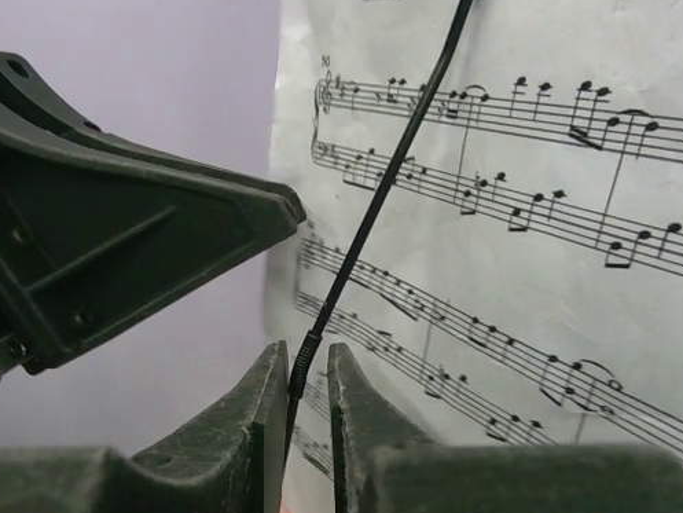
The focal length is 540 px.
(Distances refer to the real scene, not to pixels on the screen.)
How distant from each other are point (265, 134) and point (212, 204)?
0.454 metres

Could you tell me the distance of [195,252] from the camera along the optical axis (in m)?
0.157

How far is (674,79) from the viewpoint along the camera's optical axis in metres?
0.108

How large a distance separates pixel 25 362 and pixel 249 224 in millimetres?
78

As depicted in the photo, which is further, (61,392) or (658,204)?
(61,392)

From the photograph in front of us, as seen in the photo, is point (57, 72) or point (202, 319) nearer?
point (57, 72)

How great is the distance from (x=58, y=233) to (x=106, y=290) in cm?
2.1

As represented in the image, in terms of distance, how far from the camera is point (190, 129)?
1.832ft

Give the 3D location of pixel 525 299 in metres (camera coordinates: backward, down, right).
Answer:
(-0.132, 0.011, 0.045)

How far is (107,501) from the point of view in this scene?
38 mm

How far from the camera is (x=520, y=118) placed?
5.14 inches

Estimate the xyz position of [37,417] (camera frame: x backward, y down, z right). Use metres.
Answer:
(-0.614, 0.189, -0.357)

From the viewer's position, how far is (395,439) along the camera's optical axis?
0.080 meters

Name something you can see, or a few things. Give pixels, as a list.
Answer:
- black retaining wire (385, 184)

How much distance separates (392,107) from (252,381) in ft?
0.264

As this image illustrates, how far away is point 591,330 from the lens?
0.123 m

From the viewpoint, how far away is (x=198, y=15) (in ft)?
1.716

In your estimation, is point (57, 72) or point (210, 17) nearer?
point (57, 72)
